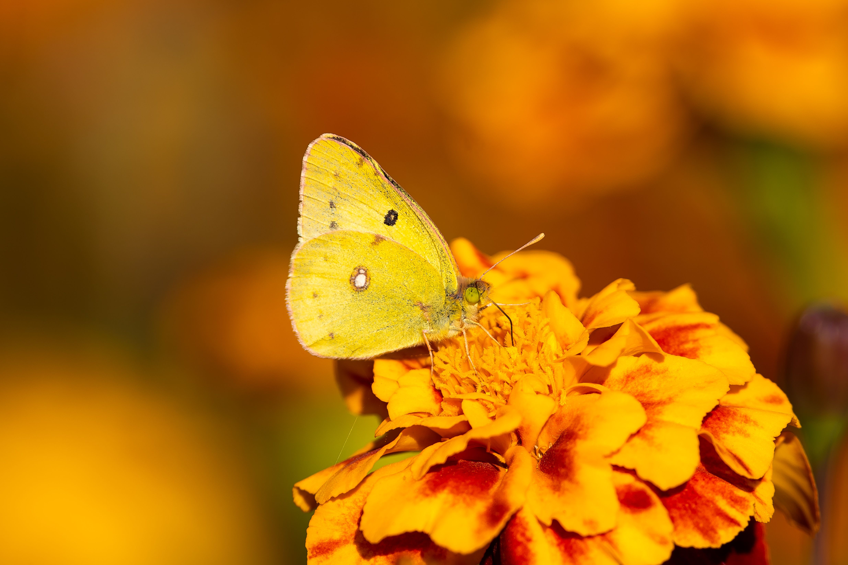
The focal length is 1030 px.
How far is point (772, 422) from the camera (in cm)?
11.5
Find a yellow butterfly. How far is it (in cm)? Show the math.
Location: (370, 261)
Endpoints: (309, 146), (431, 352)
Span in pixels = √((431 − 309)² + (352 − 146)²) = 239 px
Real span ≈ 3.2 cm
Distance = focal length × real span / span in pixels = 1030 × 3.2 / 239 = 13.8 cm
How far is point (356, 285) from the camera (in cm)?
14.1
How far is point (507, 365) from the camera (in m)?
0.124
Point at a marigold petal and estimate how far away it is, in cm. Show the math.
Location: (449, 501)
Endpoints: (361, 520), (527, 484)
Span in pixels = √((527 − 361)² + (520 − 484)²) = 170 px
Real span ≈ 1.8 cm
Distance = focal length × real span / span in pixels = 1030 × 1.8 / 170 = 10.9 cm
